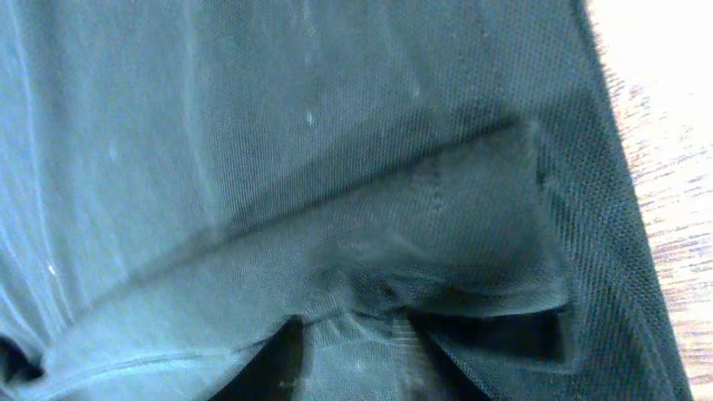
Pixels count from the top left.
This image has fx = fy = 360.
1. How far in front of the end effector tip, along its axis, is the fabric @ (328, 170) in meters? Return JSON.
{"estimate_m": 0.02}
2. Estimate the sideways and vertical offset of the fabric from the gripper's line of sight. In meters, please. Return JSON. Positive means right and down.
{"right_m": -0.01, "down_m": -0.04}
